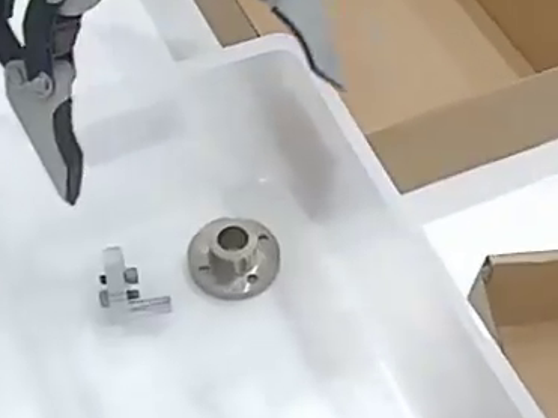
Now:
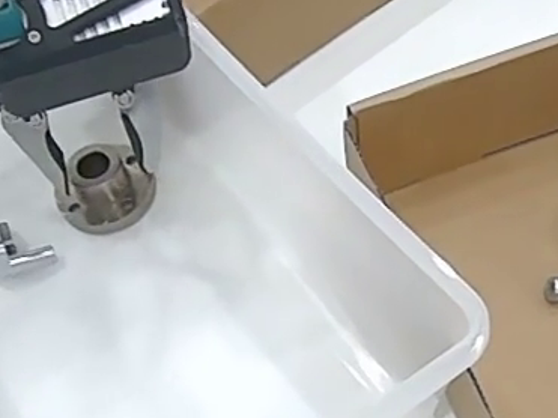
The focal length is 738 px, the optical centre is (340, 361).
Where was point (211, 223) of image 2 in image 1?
[327, 311]
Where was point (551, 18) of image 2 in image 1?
out of view
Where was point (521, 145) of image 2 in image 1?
out of view
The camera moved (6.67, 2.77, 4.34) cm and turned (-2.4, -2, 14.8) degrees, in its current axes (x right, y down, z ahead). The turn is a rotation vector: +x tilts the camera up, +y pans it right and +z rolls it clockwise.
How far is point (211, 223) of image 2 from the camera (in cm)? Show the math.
Same point in image 1: (327, 311)
Lens distortion: small
With the camera's turn undone = (327, 311) rotated by (2.4, 2, -14.8) degrees = (336, 282)
Parallax in x = 336 - 211 = 125 px
Pixels from centre = 336 - 340 = -4 px
Depth = (focal length · move right - pixels from centre · move ahead) / parallax = (738 · 6.67 - (-4) · 4.34) / 125 = (4922.46 - (-17.36)) / 125 = 4939.82 / 125 = 39.5 cm
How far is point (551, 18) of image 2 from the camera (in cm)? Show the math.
Same point in image 1: out of view, so can't triangulate
Depth ≈ 43.3 cm
